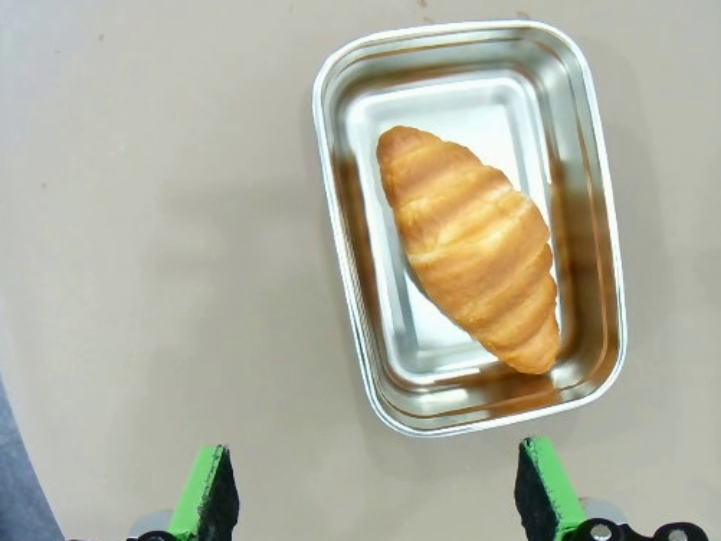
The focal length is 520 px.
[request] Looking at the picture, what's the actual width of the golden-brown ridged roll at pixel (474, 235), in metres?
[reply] 0.069 metres
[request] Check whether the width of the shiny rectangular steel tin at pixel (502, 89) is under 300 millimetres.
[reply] yes
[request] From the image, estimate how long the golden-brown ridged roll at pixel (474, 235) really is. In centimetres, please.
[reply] 13.5 centimetres
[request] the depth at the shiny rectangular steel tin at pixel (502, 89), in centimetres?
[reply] 26.7 centimetres
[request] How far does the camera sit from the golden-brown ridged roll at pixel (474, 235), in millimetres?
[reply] 249 millimetres
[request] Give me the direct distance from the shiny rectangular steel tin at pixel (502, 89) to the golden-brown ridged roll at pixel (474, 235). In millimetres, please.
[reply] 90 millimetres
